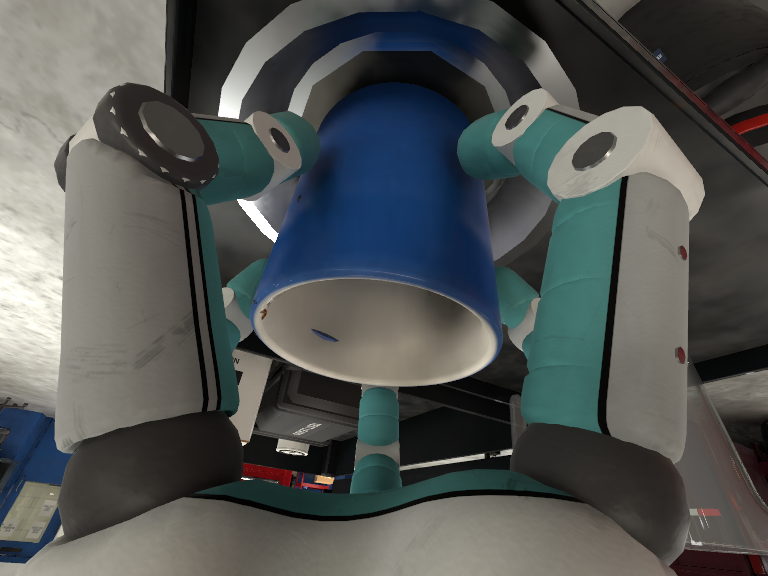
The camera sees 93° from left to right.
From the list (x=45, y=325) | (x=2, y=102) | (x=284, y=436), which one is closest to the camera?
(x=284, y=436)

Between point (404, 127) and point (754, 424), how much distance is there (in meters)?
4.81

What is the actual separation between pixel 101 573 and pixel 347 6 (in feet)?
0.42

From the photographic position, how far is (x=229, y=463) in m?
0.04

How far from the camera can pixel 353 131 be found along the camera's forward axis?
0.401 ft

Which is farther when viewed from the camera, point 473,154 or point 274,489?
point 473,154

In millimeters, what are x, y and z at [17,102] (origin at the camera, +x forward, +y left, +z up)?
(1274, 1291, 653)

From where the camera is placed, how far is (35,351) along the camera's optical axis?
3.51m

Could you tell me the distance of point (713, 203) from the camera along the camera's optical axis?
18.7 cm

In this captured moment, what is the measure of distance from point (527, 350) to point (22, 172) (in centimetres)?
220.3

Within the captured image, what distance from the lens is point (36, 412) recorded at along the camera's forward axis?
6.11 m

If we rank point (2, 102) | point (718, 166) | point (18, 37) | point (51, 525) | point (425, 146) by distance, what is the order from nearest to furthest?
point (425, 146) < point (718, 166) < point (18, 37) < point (2, 102) < point (51, 525)

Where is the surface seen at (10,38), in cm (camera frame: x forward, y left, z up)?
(109.6, 113.1, 75.6)

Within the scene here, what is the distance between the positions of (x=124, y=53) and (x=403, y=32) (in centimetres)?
140.4

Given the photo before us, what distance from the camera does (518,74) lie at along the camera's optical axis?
12.0 cm

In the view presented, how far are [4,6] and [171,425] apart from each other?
165.3cm

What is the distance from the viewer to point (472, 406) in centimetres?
40.5

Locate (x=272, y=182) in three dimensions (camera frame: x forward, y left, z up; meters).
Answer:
(0.092, 0.028, 0.027)

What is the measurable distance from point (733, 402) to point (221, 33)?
4.13m

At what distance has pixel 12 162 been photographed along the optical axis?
59.44 inches

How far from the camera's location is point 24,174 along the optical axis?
5.120ft

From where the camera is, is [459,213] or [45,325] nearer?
[459,213]

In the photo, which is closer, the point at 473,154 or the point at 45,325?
the point at 473,154
